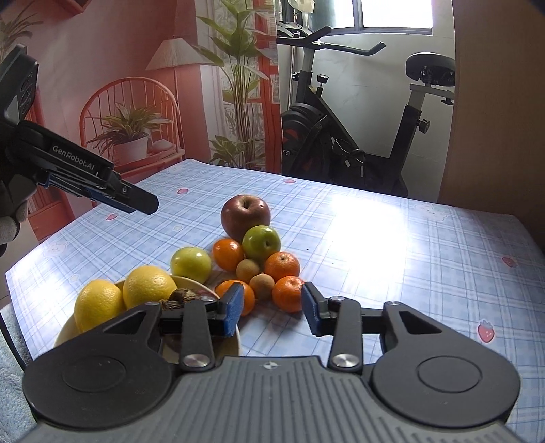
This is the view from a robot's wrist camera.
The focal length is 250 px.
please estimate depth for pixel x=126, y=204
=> 0.189 m
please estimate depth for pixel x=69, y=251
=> 0.348 m
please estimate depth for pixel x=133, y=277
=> 0.212 m
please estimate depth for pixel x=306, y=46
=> 0.919 m
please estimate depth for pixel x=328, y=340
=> 0.208 m
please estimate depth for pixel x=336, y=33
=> 1.170 m
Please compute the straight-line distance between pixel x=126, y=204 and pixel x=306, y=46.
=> 1.098 m
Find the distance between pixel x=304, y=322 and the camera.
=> 0.230 m
